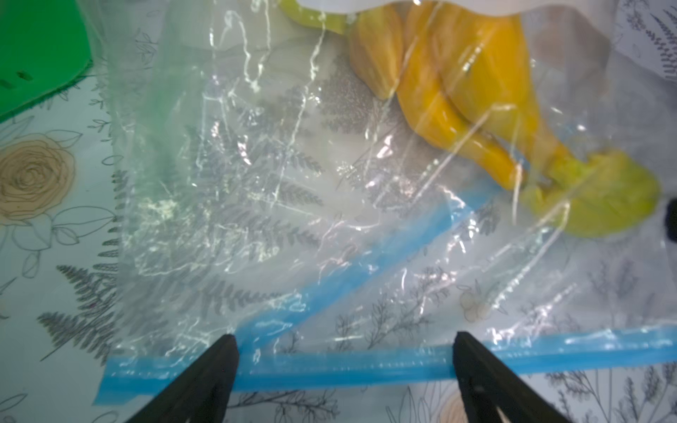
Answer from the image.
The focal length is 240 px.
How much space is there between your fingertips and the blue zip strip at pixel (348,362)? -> 2 centimeters
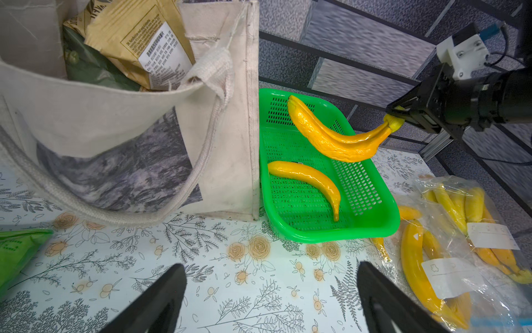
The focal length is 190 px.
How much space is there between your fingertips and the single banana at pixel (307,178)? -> 35 centimeters
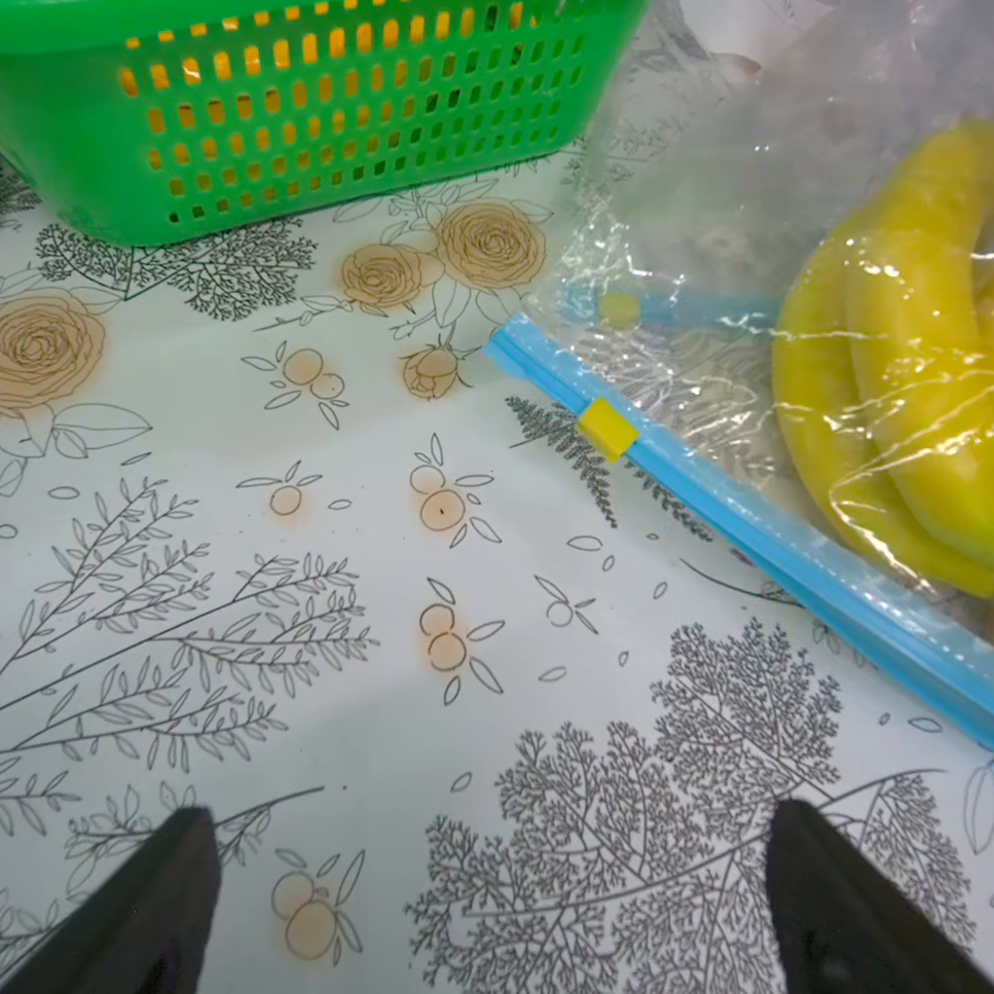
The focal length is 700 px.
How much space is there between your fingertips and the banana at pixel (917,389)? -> 15 centimeters
